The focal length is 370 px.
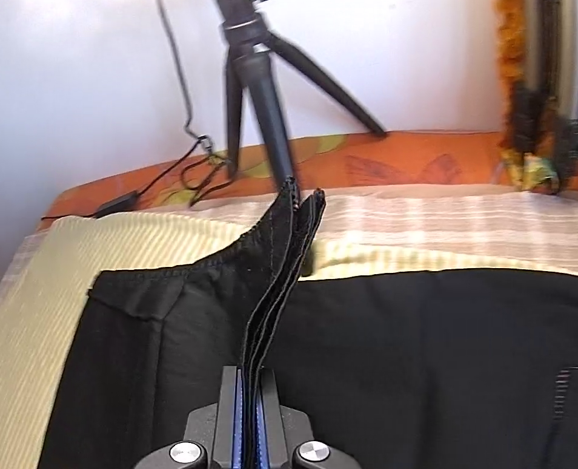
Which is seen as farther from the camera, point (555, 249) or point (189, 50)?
point (189, 50)

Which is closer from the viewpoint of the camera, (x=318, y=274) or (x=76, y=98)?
(x=318, y=274)

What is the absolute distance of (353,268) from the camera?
254 mm

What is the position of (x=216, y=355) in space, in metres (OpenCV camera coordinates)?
(-0.031, 0.053, 0.157)

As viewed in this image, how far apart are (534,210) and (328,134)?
0.690 feet

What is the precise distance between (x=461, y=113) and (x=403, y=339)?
0.731 ft

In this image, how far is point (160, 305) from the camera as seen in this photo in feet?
0.615

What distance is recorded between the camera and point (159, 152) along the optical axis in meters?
0.429

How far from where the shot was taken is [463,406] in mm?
165

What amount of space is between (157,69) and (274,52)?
14.8 centimetres

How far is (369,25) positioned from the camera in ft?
0.879

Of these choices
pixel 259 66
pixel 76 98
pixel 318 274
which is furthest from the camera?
pixel 76 98

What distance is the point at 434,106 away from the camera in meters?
0.313

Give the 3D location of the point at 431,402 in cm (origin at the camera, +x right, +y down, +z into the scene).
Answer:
(7.6, 8.4, 17.2)

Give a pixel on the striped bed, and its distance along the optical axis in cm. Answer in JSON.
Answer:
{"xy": [26, 288], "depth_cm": 37.7}

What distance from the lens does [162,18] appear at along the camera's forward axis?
0.940 ft

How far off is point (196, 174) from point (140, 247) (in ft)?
0.334

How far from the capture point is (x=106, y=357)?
0.193 metres
